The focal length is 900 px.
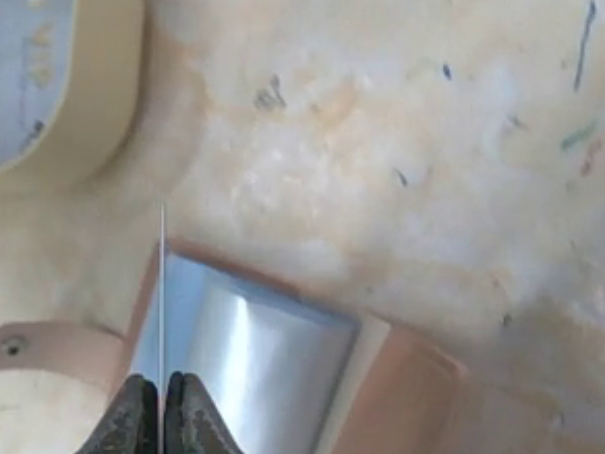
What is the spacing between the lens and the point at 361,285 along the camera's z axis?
0.926 ft

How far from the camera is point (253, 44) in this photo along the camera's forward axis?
1.035 ft

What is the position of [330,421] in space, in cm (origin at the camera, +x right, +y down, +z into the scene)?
(0.8, 5.9, 27.3)

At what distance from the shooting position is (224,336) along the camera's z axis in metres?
0.279

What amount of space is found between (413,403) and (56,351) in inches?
5.70

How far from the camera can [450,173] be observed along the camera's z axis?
274mm

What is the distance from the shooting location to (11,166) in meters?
0.304

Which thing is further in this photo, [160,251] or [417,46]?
[160,251]

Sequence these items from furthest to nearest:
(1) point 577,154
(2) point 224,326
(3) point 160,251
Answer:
(3) point 160,251 → (2) point 224,326 → (1) point 577,154

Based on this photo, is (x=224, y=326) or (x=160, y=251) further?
(x=160, y=251)

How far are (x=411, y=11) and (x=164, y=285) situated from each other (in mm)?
120

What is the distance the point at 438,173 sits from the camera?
27.6 centimetres

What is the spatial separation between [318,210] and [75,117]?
90mm

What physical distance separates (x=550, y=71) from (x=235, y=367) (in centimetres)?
12.6

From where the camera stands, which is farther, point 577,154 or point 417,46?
point 417,46

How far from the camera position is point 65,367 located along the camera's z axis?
334mm

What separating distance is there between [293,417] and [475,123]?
0.338 feet

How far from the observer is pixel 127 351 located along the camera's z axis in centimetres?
31.8

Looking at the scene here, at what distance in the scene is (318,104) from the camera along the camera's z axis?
299 mm

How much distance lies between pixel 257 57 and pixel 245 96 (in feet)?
0.046

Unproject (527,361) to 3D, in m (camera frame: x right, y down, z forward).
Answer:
(0.061, 0.037, 0.255)

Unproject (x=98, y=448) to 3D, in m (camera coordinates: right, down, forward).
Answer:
(-0.025, 0.027, 0.104)

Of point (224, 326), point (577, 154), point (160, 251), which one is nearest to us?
point (577, 154)
